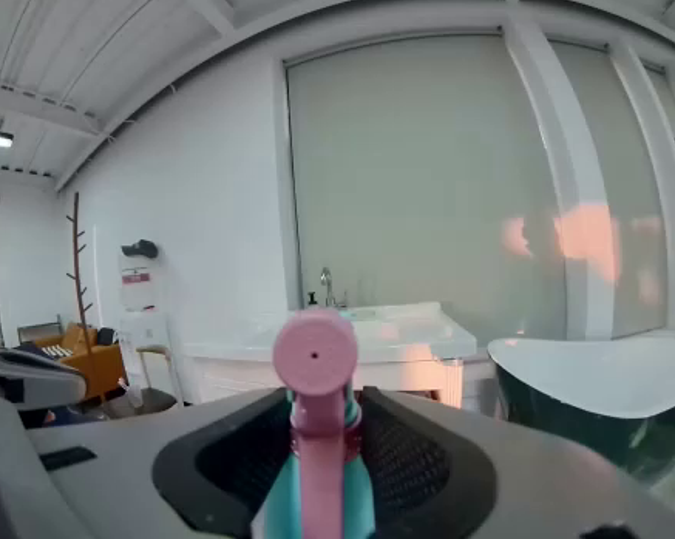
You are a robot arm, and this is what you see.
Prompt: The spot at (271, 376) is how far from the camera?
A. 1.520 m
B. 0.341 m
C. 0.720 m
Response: C

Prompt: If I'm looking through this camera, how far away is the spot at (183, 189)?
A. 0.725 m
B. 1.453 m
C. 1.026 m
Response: B

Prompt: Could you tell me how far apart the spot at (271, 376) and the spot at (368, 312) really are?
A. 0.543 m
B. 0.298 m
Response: A

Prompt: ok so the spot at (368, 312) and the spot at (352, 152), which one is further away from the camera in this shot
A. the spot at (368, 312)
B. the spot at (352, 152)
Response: B

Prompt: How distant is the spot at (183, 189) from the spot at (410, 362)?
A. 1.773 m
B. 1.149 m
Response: A

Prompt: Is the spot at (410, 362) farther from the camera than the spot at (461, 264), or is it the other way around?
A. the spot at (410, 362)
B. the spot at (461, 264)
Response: B

